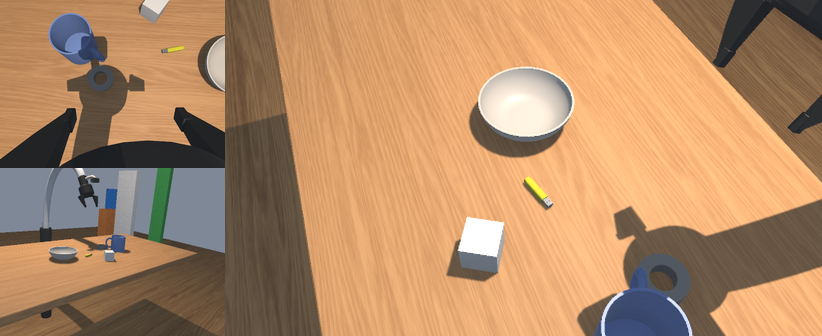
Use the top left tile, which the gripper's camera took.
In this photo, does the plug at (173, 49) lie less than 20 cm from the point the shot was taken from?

No.

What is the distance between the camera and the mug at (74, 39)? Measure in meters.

0.389 m.

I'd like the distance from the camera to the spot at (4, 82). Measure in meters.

0.389 m.

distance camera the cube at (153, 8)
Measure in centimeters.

34.6 cm.

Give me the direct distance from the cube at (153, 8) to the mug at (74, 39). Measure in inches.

8.0 in.

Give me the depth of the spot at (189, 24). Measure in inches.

15.1 in.

